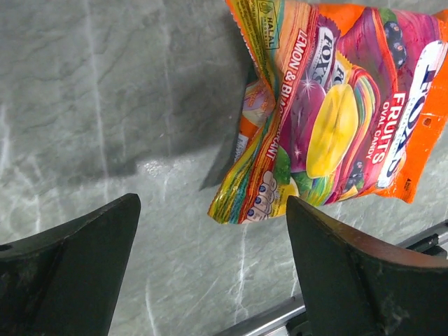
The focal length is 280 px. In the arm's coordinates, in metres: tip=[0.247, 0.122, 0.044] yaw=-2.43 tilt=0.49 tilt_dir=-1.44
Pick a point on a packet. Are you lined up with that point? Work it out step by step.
Packet: pixel (344, 119)
Spot straight below the gripper: (210, 173)
Error right in the picture ≈ 0.064 m
Error up in the picture ≈ 0.042 m
Picture right, in the arm's axes = (cos(yaw), sin(yaw)) = (cos(-2.43), sin(-2.43)) = (-0.757, -0.653)
Picture up, in the arm's axes = (-sin(yaw), cos(yaw)) = (0.653, -0.757)
Move = error right · picture right + error up · picture up = 0.064 · (-0.757, -0.653) + 0.042 · (0.653, -0.757) = (-0.021, -0.074) m
New position = tip + move = (0.247, 0.122) + (-0.021, -0.074) = (0.226, 0.048) m
Length of the move = √((-0.021)² + (-0.074)²) = 0.077 m
Lined up (within 0.02 m)? 0.077 ≥ 0.02, so no
